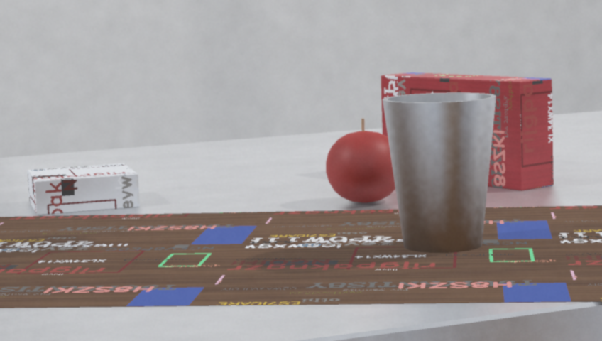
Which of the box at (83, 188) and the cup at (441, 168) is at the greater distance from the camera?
The box
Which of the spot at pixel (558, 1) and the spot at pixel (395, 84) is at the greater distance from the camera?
The spot at pixel (558, 1)
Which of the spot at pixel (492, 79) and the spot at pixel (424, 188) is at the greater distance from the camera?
The spot at pixel (492, 79)
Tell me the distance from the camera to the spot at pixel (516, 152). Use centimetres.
115.4 cm
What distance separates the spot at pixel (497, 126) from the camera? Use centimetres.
116.8 cm
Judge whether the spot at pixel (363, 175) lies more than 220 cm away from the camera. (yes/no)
No
